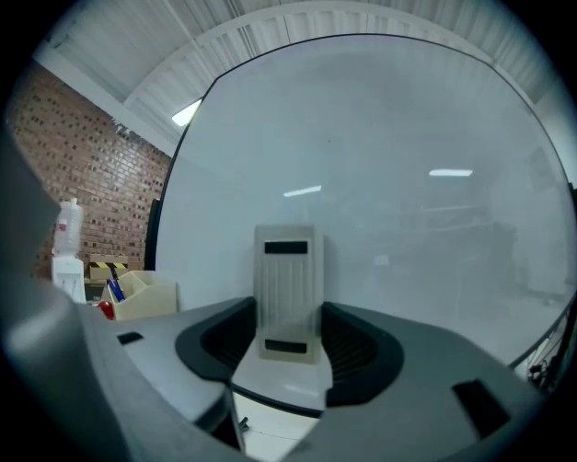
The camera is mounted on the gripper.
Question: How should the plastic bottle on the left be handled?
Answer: Grip it gently around its body and keep it upright so that it doesn't get squashed or spill.

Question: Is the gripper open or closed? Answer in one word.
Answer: Closed

Question: Which object lies further away from the lens, the surface at (x=300, y=106) or the surface at (x=375, y=288)?
Answer: The surface at (x=300, y=106).

Question: I want to know how far the surface at (x=213, y=221) is from the camera.
Answer: 16.6 cm.

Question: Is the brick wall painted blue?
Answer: No, the brick wall is reddish-brown.

Question: depth from camera for the surface at (x=190, y=121)
Answer: 27.9 cm.

